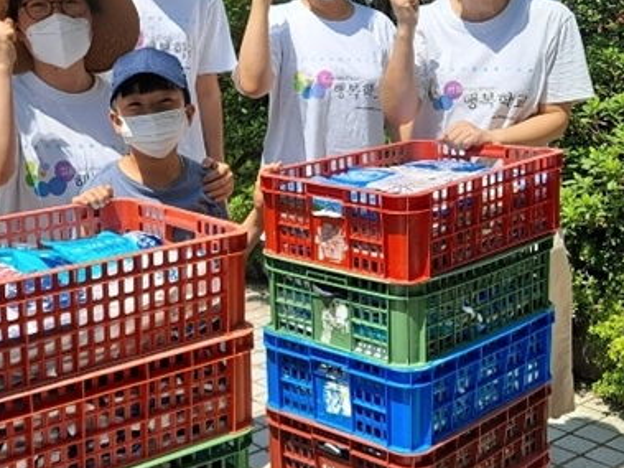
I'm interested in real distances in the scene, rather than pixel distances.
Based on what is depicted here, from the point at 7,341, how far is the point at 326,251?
1.13m

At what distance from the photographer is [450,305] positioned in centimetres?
290

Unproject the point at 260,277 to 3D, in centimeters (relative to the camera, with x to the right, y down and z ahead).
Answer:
(-33, 28, 665)

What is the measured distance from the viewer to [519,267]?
124 inches

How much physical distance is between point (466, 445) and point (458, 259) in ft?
1.85

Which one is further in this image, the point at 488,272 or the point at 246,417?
the point at 488,272

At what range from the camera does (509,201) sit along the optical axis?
3.04 meters

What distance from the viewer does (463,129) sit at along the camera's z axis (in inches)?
134

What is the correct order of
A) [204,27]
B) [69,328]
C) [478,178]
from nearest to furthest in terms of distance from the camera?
[69,328], [478,178], [204,27]

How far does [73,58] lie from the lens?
10.0 ft

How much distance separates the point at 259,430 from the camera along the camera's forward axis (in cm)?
463

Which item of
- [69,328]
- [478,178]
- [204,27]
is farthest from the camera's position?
[204,27]

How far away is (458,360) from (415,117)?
1.14m

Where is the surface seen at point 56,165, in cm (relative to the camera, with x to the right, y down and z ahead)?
(-77, -21, 307)

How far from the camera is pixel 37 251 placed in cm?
234

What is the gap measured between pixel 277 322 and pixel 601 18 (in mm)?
3078

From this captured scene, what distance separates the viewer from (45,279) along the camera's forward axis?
2044 mm

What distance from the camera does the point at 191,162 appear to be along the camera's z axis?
10.4 ft

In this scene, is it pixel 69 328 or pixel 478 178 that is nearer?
pixel 69 328

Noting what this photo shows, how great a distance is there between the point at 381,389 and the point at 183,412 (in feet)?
2.43

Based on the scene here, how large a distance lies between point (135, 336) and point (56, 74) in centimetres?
123

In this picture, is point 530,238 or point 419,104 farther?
point 419,104

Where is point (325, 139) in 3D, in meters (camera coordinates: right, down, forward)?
(0.05, -0.35, 3.77)
